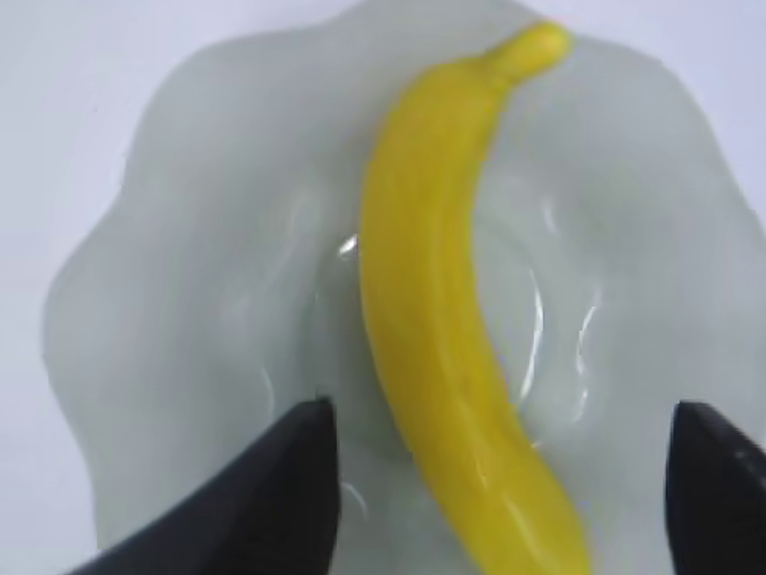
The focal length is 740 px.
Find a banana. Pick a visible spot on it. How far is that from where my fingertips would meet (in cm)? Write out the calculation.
Where the fingertips would meet: at (502, 474), depth ≈ 12.0 cm
Banana: at (455, 328), depth ≈ 24.1 cm
Forward = object depth - fingertip depth = 24.1 - 12.0 = 12.1 cm
Right of the fingertips ≈ -1.2 cm
Down from the fingertips ≈ -1.1 cm
Distance = √(forward² + right² + down²) = √(12.1² + (-1.2)² + (-1.1)²) = 12.2 cm
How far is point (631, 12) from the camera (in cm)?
29.1
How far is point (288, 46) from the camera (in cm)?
20.5
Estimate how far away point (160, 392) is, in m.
0.220
